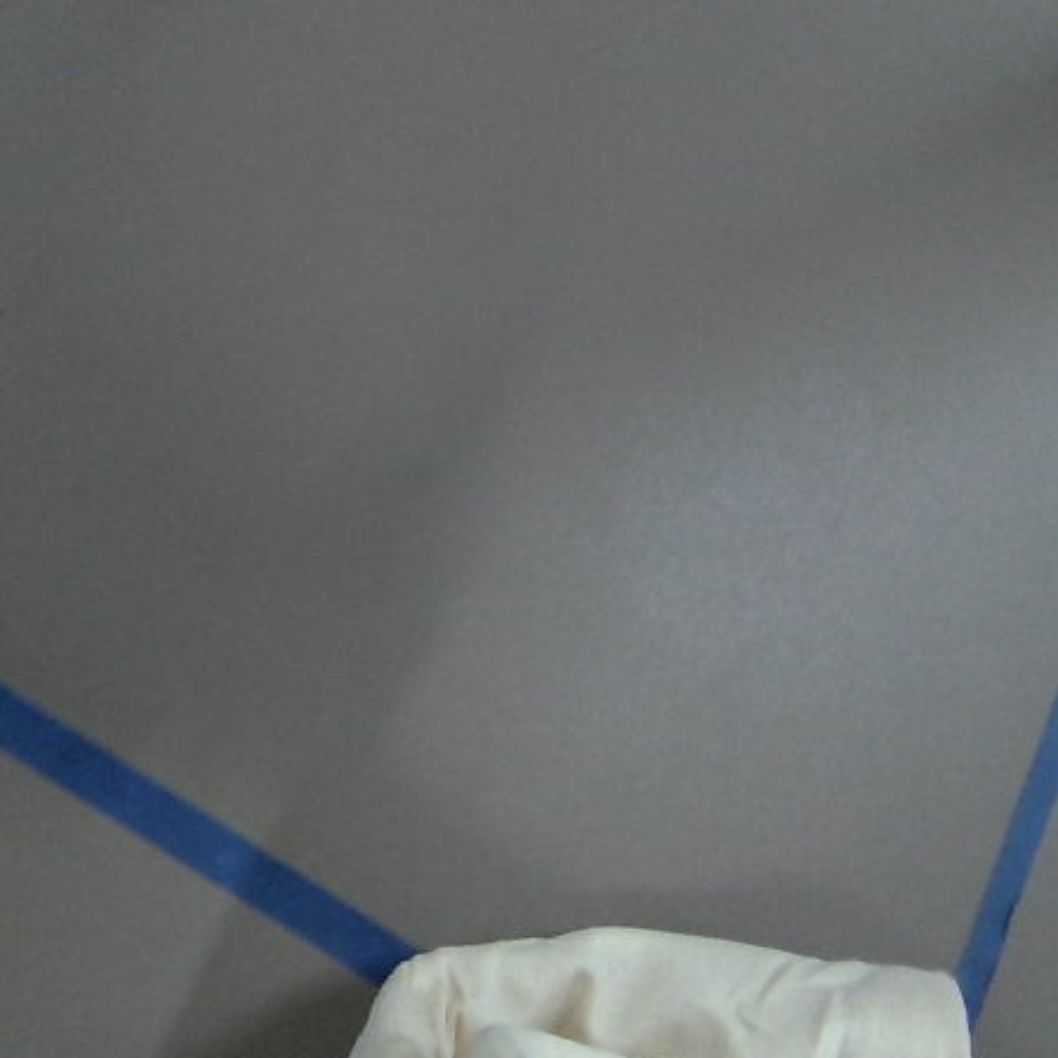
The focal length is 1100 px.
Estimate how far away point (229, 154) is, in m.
0.244
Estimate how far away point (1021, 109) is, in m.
0.313
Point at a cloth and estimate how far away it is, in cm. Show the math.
Location: (651, 1030)
Edges: (366, 1029), (967, 1029)
Apparent span = 967 − 366 = 601 px
Physical span ≈ 11.9 cm
Distance from the camera = focal length × physical span ÷ apparent span = 1100 × 11.9 ÷ 601 = 21.8 cm
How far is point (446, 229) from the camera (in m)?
0.255
